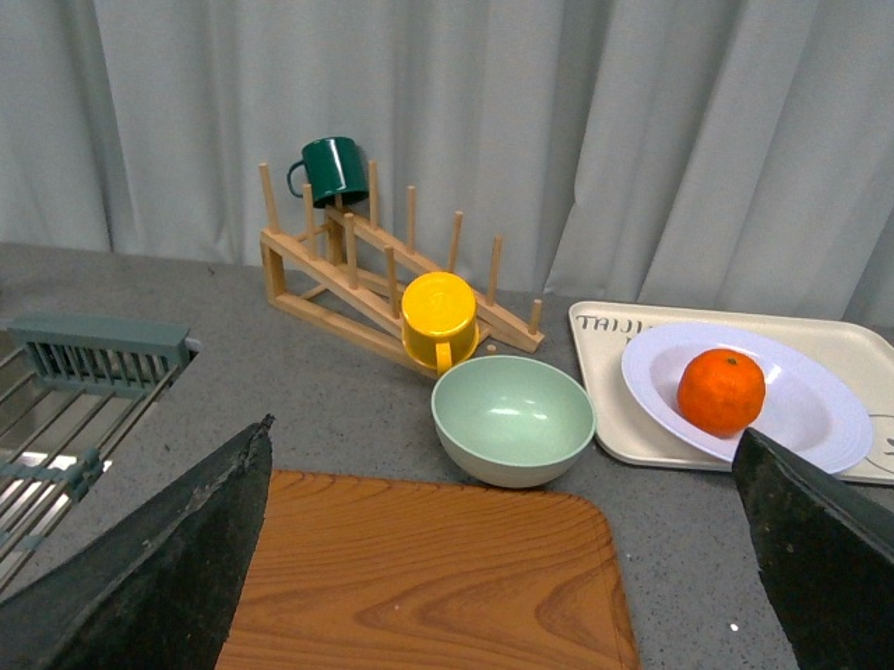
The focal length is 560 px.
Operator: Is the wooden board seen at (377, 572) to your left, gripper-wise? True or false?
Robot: True
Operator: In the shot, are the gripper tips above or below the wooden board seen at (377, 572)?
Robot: Above
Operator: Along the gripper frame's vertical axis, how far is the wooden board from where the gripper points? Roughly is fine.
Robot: Down by 0.26 m
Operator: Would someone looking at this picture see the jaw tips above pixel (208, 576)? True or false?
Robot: True
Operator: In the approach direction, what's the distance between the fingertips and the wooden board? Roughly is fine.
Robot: 0.18 m
